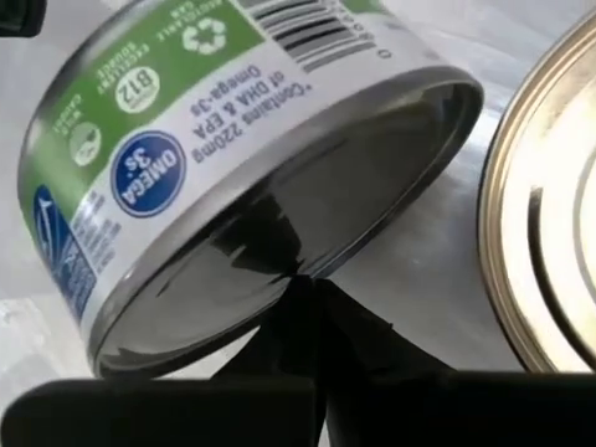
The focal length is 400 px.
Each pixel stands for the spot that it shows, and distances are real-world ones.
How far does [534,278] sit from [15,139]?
21.3 cm

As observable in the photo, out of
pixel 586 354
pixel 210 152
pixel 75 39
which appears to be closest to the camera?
pixel 210 152

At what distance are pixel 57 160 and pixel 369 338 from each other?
0.063m

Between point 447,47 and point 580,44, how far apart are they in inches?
1.20

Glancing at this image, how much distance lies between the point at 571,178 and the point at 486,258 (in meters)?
0.028

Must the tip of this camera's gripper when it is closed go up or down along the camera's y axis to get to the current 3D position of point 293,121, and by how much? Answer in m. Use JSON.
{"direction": "up", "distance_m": 0.034}

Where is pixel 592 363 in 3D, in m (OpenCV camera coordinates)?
(0.070, 0.034, 0.100)

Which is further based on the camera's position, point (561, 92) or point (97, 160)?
point (561, 92)

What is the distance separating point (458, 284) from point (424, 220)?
0.064 feet

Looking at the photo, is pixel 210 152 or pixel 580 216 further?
pixel 580 216

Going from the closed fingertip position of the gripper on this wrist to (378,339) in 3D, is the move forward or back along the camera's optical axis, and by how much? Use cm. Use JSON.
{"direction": "back", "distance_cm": 3.9}

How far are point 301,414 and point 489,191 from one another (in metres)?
0.092

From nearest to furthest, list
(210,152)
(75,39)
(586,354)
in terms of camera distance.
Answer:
(210,152) → (586,354) → (75,39)

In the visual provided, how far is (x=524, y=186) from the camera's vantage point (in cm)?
10.5

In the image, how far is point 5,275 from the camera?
7.02 inches

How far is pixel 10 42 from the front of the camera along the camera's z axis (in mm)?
183

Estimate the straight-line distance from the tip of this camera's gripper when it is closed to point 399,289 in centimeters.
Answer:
2.6

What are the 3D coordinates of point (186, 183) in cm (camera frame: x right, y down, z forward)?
(-1.7, -0.6, 6.1)

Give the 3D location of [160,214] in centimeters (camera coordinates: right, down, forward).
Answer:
(-2.2, -0.1, 6.1)

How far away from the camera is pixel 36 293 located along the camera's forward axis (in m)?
0.170

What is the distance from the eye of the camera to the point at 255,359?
6.3cm

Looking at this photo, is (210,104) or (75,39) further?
(75,39)

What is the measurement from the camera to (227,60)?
63mm

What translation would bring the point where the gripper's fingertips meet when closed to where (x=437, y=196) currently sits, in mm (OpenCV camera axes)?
(35, -26, 4)

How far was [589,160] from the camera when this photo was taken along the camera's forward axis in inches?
3.98

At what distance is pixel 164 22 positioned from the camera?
0.211 ft

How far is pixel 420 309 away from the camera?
0.372 feet
